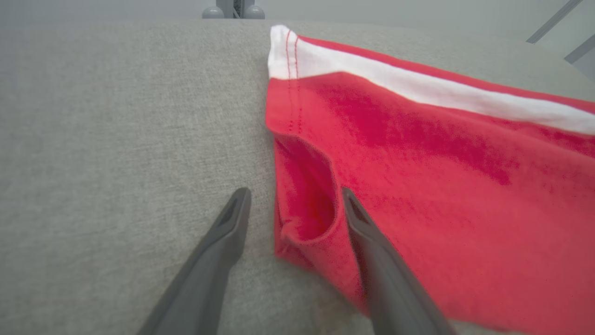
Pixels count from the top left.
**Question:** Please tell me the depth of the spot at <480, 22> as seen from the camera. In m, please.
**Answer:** 0.662m

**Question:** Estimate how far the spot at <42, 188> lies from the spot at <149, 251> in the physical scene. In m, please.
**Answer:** 0.048m

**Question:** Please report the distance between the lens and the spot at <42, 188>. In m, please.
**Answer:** 0.078m

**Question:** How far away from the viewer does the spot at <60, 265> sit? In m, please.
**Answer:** 0.068m

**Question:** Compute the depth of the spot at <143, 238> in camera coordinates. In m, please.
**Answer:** 0.076m

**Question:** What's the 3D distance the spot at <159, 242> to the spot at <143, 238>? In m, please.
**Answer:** 0.006m

